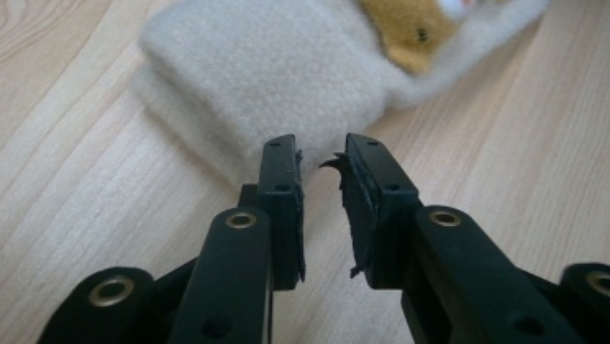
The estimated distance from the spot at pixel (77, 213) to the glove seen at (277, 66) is 9 cm.
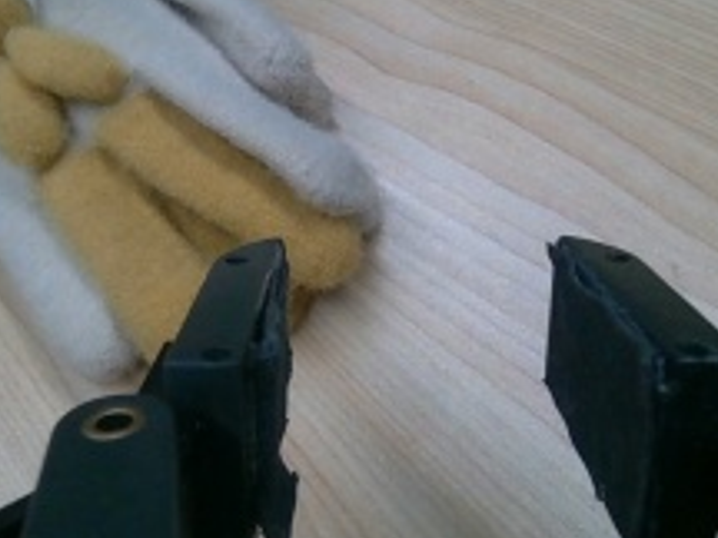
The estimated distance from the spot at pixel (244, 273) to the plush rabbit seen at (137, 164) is 8 cm.
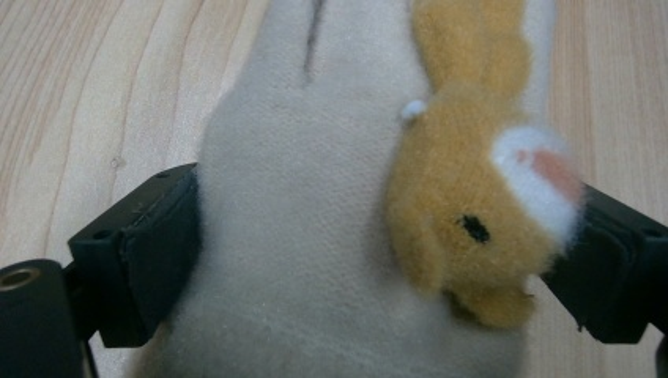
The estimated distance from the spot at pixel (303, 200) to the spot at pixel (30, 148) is 10 cm.
